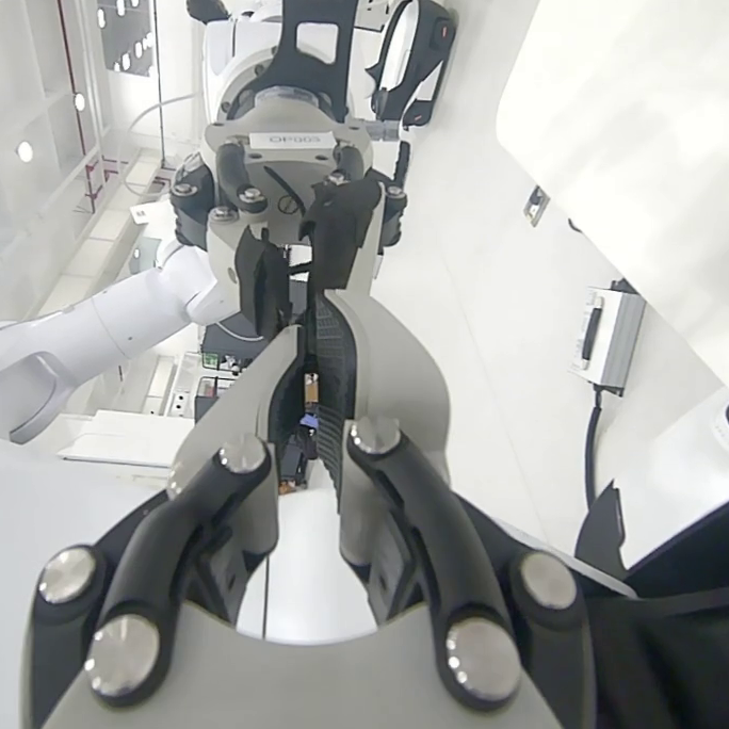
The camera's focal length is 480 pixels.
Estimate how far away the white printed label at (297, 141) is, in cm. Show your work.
Real size ~ 3.6 cm
Endpoints: (249, 141), (335, 141)
Size in the image = 335 - 249 = 86 px
Depth = focal length * real size / size in the image = 480 * 3.6 / 86 = 20.1 cm
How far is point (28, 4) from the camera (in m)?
6.003
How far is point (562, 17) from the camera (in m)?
0.501
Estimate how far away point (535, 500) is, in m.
1.525
